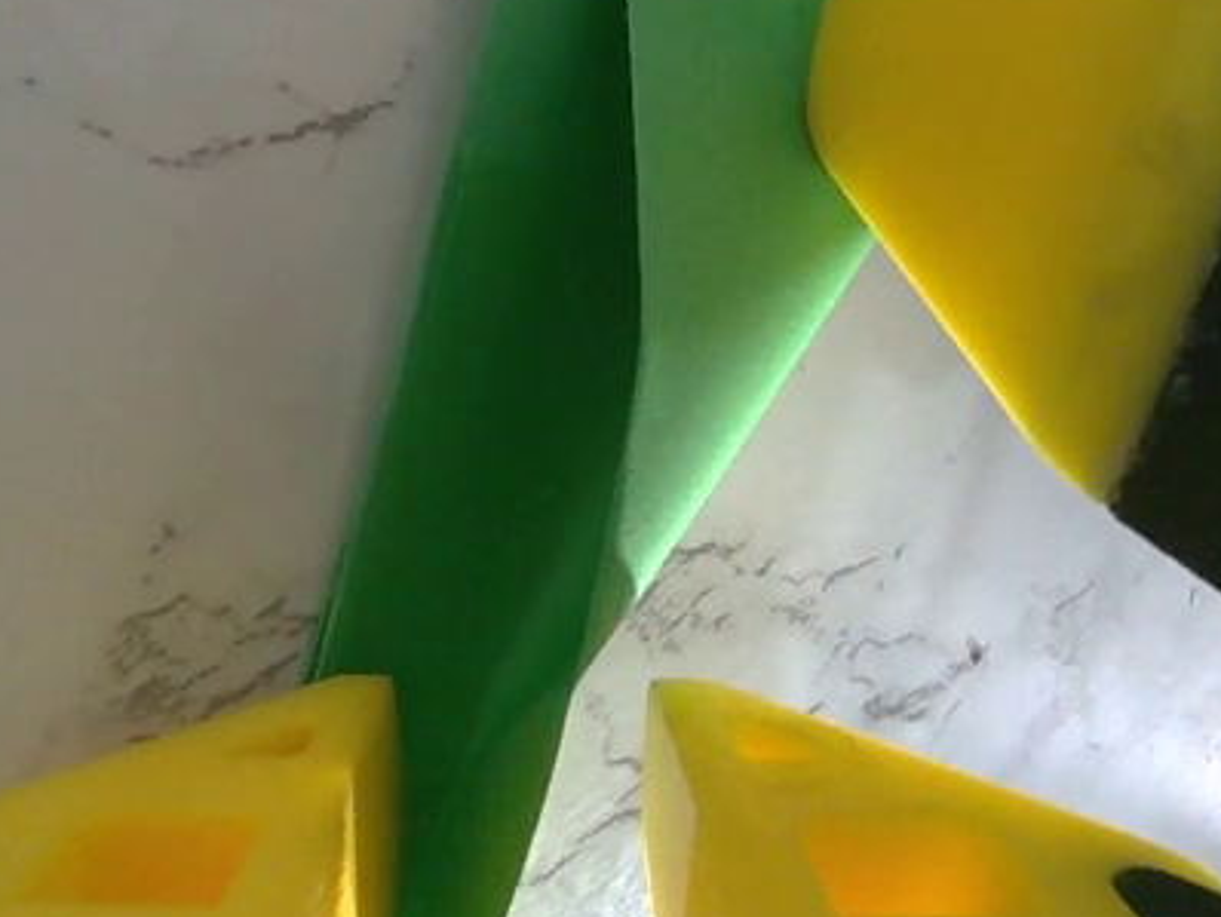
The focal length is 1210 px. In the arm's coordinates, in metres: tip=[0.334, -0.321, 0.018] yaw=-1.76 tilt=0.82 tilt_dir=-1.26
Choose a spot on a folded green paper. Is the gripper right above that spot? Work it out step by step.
Folded green paper: pixel (547, 400)
Going straight down, the gripper lands at: (495, 725)
Error right in the picture ≈ 0.005 m
Error up in the picture ≈ 0.026 m
Picture right, in the arm's axes = (cos(yaw), sin(yaw)) = (cos(-1.76), sin(-1.76)) = (-0.188, -0.982)
Picture up, in the arm's axes = (-sin(yaw), cos(yaw)) = (0.982, -0.188)
Move = error right × picture right + error up × picture up = 0.005 × (-0.188, -0.982) + 0.026 × (0.982, -0.188) = (0.025, -0.010) m
Goal = tip + move = (0.334, -0.321) + (0.025, -0.010) = (0.359, -0.331) m
Length of the move = √(0.025² + (-0.010)²) = 0.027 m
Lined up (within 0.02 m)? 0.027 ≥ 0.02, so no
